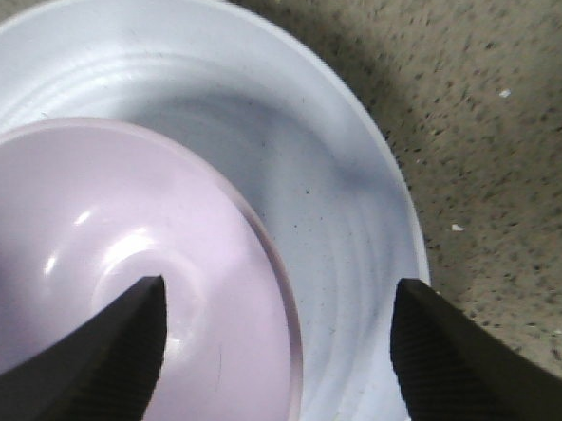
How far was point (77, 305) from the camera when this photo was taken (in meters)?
0.18

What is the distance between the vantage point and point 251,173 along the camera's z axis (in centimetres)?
17.2

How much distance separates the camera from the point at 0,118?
0.19 m

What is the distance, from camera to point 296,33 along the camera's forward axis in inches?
7.27

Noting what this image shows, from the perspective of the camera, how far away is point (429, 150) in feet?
0.56

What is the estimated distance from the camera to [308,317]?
0.17 meters

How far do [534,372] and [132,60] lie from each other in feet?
0.55

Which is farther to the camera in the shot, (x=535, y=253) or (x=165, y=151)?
(x=535, y=253)

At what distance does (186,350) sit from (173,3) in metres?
0.12

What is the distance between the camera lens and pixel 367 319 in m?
0.16

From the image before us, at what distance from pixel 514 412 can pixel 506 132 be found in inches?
4.91

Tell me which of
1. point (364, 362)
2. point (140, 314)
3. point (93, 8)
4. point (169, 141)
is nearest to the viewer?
point (140, 314)

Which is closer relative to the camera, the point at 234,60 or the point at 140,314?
the point at 140,314

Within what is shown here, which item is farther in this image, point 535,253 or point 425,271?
point 535,253

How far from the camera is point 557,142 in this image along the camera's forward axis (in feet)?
0.53

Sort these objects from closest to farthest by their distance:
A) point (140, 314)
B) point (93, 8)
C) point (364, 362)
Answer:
point (140, 314) < point (364, 362) < point (93, 8)

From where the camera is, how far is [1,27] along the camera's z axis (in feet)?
0.60

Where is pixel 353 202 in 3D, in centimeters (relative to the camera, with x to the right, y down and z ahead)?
(2.4, -0.3, 15.7)

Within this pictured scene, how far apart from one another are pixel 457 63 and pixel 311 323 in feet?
0.35

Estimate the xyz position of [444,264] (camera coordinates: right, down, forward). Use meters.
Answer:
(0.058, 0.019, 0.167)

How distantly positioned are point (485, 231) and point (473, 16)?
0.259ft

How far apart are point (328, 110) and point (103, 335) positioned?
0.10 m

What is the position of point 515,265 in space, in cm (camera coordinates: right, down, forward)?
(8.0, 1.9, 16.3)
